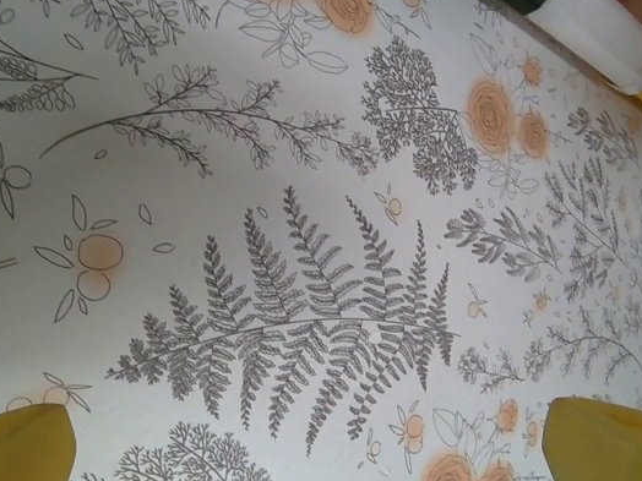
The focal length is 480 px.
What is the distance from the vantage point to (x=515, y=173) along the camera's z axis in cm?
27.4

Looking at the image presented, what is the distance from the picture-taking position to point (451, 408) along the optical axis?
23.2cm

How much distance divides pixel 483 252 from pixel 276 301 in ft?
0.42

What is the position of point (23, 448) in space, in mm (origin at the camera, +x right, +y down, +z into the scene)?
(-50, 35, 76)

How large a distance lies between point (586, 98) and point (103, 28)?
1.011ft

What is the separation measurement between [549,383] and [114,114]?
0.899ft

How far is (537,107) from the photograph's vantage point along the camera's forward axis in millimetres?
291

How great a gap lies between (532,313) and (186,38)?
232 mm

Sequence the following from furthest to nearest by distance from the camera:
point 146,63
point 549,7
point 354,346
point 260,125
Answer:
point 549,7 → point 354,346 → point 260,125 → point 146,63

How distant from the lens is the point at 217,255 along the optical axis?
163mm

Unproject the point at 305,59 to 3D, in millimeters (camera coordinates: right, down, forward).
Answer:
(-6, -72, 190)

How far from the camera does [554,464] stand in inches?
3.65

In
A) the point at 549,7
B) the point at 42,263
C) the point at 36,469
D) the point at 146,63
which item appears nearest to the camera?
the point at 36,469

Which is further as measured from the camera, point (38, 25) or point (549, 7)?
point (549, 7)

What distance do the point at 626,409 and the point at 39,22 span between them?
0.561 feet

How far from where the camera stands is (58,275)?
0.438ft

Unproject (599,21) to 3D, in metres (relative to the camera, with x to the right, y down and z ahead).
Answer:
(0.141, -0.111, 0.248)

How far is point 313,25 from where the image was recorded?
7.59 inches

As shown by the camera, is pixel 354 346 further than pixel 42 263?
Yes

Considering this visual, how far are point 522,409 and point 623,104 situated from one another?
0.24m

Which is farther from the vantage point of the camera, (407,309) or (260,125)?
(407,309)

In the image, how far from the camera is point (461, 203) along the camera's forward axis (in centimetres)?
24.4

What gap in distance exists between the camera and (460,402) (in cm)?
23.6
